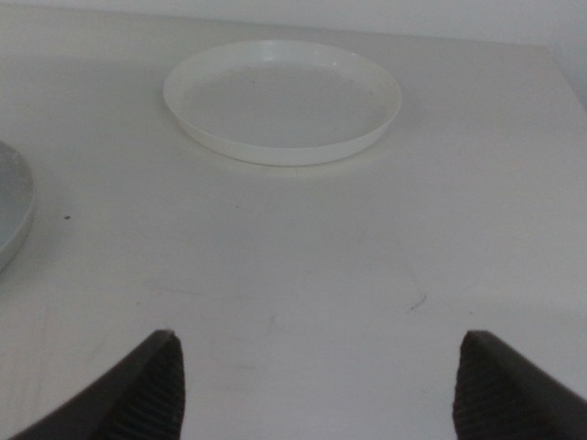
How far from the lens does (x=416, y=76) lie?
0.51m

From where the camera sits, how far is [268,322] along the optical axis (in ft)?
0.94

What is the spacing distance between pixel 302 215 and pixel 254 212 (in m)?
0.03

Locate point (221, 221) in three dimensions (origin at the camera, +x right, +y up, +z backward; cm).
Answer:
(-4.4, -0.1, -34.4)

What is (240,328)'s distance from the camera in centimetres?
28.3

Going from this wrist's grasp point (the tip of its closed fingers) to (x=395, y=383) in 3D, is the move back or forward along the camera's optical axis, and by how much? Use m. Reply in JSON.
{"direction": "forward", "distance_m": 0.144}

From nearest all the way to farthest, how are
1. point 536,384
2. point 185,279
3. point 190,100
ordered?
1. point 536,384
2. point 185,279
3. point 190,100

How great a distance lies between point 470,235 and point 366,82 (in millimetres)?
194

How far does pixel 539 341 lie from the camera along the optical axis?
284 millimetres

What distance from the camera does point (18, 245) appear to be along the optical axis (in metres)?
0.31

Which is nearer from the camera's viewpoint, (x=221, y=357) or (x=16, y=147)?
(x=221, y=357)

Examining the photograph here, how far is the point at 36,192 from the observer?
0.36 meters

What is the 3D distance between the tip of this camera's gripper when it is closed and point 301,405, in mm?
144

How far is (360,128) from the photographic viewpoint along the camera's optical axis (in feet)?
1.42

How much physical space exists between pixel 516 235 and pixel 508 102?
0.596ft

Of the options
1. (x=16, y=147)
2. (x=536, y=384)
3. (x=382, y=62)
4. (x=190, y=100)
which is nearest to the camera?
(x=536, y=384)

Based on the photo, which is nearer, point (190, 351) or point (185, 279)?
point (190, 351)

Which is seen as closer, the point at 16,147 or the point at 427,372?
the point at 427,372

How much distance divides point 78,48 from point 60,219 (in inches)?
9.71

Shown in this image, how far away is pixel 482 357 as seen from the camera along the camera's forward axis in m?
0.10

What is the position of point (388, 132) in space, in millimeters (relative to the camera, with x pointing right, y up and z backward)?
(74, 68, -433)

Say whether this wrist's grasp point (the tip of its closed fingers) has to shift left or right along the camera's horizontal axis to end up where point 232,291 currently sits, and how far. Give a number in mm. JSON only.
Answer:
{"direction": "left", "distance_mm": 40}

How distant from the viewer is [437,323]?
0.29 meters

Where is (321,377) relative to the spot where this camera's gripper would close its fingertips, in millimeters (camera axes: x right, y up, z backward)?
(6, -43, -145)

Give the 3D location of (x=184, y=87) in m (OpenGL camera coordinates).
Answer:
(-0.090, 0.110, -0.458)

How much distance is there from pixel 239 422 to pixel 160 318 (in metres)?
0.07

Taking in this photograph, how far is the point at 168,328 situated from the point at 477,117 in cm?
31.2
